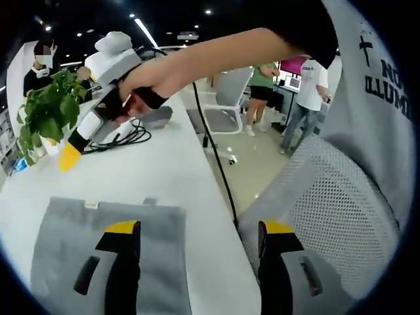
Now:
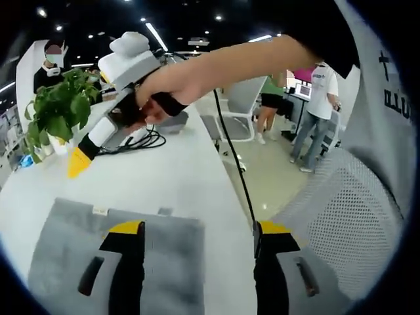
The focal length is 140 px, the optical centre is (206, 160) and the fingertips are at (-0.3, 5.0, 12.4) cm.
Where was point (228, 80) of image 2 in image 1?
[205, 72]
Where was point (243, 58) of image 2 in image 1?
[221, 51]
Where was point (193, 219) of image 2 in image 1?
[175, 207]
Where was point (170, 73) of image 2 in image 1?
[150, 69]
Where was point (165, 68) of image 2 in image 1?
[146, 64]
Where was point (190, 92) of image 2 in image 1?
[170, 85]
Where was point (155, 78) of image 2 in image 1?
[136, 74]
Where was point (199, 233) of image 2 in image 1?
[181, 220]
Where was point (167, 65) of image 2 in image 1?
[148, 61]
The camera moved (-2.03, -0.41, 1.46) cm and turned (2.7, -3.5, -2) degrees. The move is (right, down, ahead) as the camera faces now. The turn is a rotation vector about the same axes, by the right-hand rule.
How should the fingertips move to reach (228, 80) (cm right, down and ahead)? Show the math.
Same point in image 1: (205, 72)
Lens distortion: too large to triangulate
Depth ≈ 15.6 cm
Right of the camera ≈ 2.8 cm
Down from the camera ≈ -10.2 cm
From the fingertips = (right, down, depth) - fingertips = (2.8, -10.2, 15.6) - (-0.3, 5.0, 12.4) = (3.1, -15.2, 3.2) cm
Would closing now pinch that exact spot? no
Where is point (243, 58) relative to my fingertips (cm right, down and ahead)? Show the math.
Same point in image 1: (221, 51)
Lens distortion: too large to triangulate
Depth ≈ 13.6 cm
Right of the camera ≈ 4.7 cm
Down from the camera ≈ -12.7 cm
From the fingertips = (right, down, depth) - fingertips = (4.7, -12.7, 13.6) - (-0.3, 5.0, 12.4) = (5.0, -17.7, 1.2) cm
Would closing now pinch that exact spot? no
